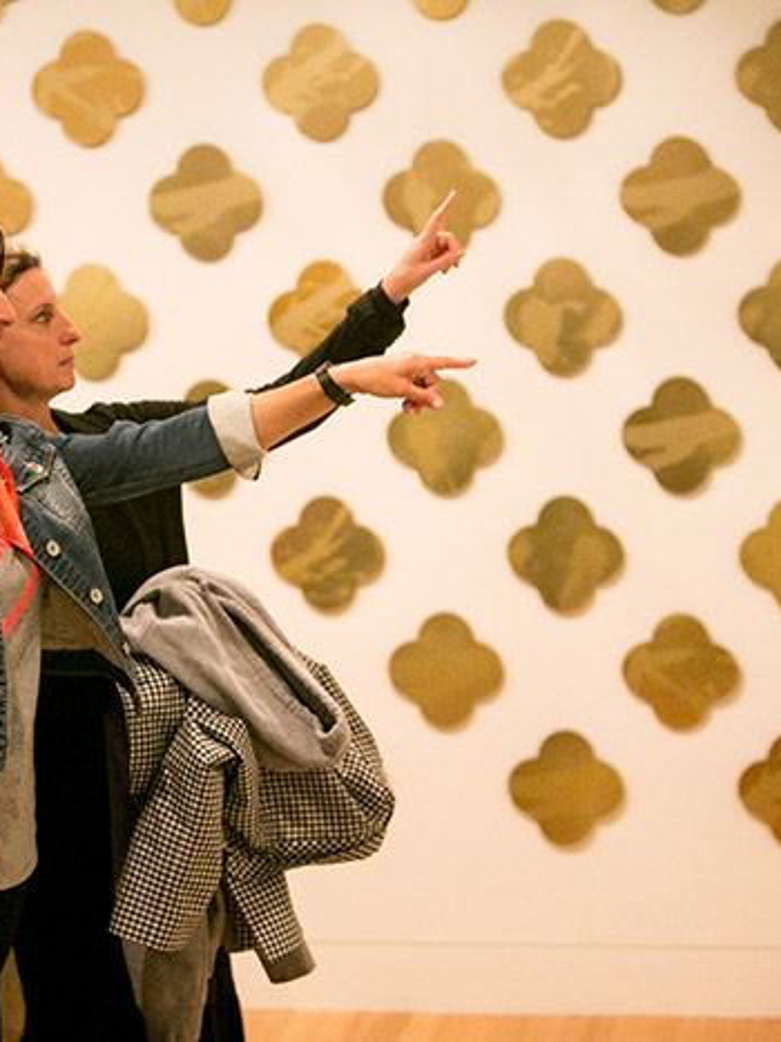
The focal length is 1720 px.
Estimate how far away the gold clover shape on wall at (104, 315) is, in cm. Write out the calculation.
Edge pixels: (101, 265), (101, 381)
Real span ≈ 21.9 cm
Span in pixels = 381 - 265 = 116 px
Distance from the camera = focal length × real span / span in pixels = 1720 × 21.9 / 116 = 324.7 cm
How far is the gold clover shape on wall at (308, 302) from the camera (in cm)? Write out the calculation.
Edge pixels: (345, 270), (276, 342)
Real span ≈ 18.3 cm
Span in pixels = √((345 - 276)² + (342 - 270)²) = 100 px
Distance from the camera = focal length × real span / span in pixels = 1720 × 18.3 / 100 = 314.8 cm
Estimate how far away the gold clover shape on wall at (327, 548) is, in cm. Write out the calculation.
Edge pixels: (301, 510), (373, 583)
Real span ≈ 19.1 cm
Span in pixels = √((373 - 301)² + (583 - 510)²) = 103 px
Distance from the camera = focal length × real span / span in pixels = 1720 × 19.1 / 103 = 319.0 cm
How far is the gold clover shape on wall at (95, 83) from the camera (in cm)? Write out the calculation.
Edge pixels: (63, 43), (135, 112)
Real span ≈ 18.7 cm
Span in pixels = √((135 - 63)² + (112 - 43)²) = 100 px
Distance from the camera = focal length × real span / span in pixels = 1720 × 18.7 / 100 = 321.6 cm
